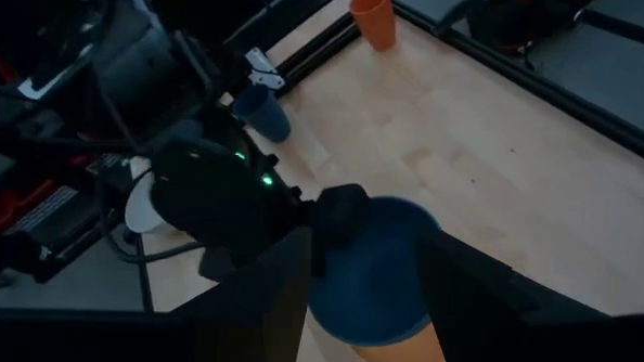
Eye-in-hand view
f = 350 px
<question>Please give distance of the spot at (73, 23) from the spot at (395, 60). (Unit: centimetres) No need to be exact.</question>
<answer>Around 101cm</answer>
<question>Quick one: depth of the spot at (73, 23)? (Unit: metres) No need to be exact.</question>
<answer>Around 1.08m</answer>
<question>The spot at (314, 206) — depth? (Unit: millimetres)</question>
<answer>Around 317mm</answer>
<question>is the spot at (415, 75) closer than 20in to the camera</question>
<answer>No</answer>
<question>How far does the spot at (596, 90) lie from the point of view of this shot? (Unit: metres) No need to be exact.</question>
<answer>Around 1.31m</answer>
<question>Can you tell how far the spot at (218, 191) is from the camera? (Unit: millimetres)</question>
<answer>Around 242mm</answer>
